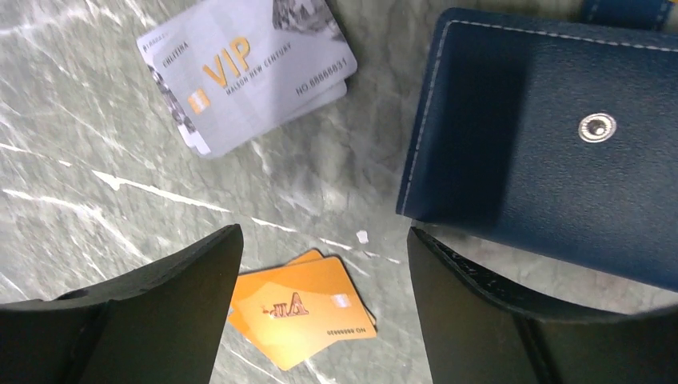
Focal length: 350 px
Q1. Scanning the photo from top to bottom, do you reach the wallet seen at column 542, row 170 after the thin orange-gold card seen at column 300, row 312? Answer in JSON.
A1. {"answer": "no"}

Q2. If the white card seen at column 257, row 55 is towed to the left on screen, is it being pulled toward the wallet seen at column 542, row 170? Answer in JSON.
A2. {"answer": "no"}

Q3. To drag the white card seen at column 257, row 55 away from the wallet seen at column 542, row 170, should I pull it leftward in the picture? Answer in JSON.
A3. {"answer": "yes"}

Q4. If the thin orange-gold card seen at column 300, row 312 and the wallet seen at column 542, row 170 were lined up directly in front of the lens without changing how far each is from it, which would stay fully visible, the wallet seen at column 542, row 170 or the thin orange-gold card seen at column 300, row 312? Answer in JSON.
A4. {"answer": "the wallet"}

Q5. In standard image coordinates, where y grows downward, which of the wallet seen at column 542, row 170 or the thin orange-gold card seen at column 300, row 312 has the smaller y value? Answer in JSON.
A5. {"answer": "the wallet"}

